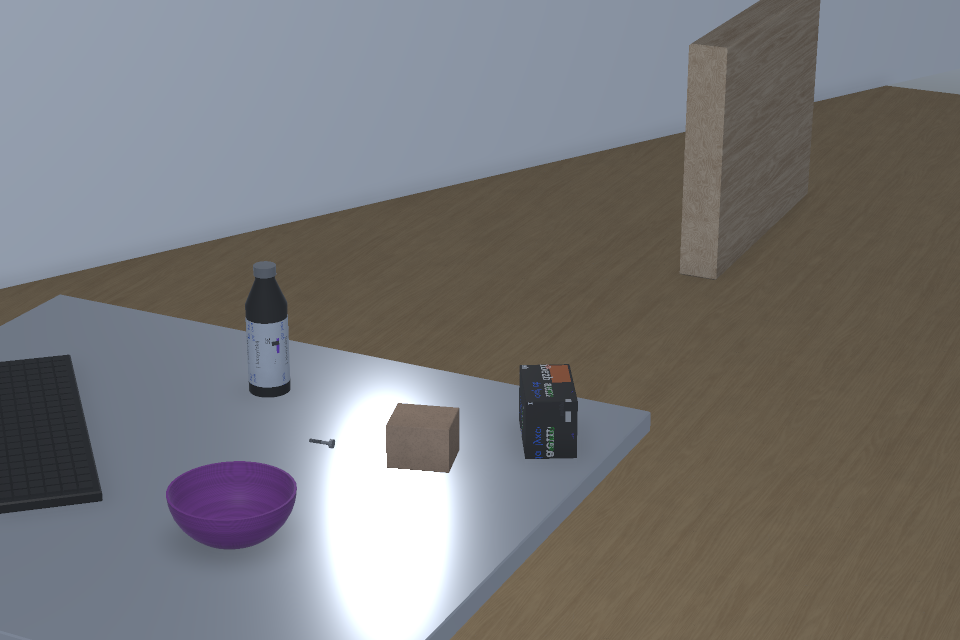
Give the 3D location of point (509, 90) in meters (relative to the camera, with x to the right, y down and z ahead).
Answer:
(0.085, -0.663, 5.692)

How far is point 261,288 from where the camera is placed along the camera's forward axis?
8.492 ft

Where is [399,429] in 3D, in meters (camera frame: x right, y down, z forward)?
(-0.099, 0.134, 2.416)

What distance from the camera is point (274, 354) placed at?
261.4 centimetres

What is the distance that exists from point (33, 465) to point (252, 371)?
346mm

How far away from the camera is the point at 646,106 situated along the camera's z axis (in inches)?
237.62

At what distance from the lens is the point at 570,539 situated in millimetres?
3706

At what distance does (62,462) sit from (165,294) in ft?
8.149

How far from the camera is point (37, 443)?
2472mm

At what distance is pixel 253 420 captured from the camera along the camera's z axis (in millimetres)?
2568

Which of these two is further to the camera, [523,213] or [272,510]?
[523,213]

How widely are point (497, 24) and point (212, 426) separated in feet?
10.560

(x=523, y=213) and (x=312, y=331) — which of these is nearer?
(x=312, y=331)

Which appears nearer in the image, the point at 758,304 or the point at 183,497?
the point at 183,497

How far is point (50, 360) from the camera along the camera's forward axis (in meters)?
2.708

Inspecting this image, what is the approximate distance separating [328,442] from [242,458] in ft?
0.360

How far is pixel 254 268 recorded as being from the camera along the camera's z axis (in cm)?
258.6

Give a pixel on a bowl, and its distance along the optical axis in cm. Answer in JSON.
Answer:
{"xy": [232, 501], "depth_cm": 232.0}
